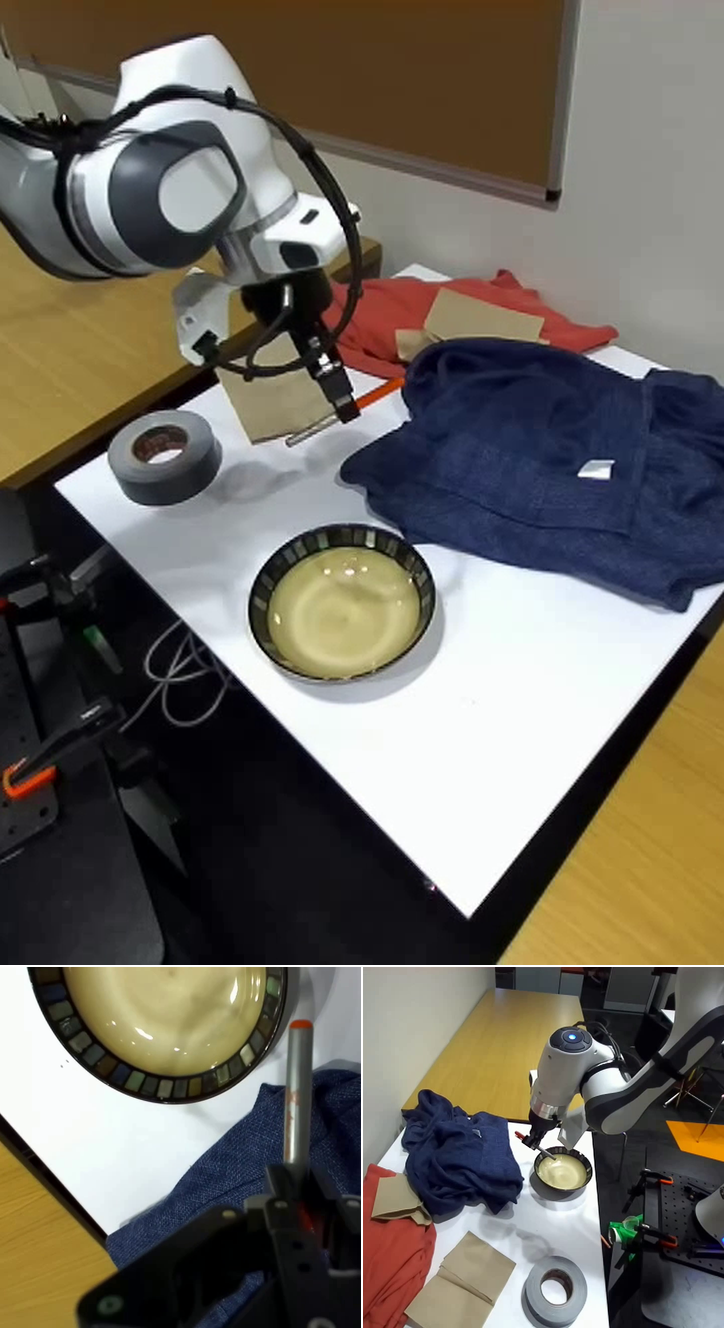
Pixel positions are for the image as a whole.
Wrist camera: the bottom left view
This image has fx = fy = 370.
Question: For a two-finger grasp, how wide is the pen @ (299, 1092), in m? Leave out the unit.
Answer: 0.011

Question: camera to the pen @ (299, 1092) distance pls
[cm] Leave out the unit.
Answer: 15.1

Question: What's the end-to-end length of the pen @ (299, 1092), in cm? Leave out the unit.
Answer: 6.5

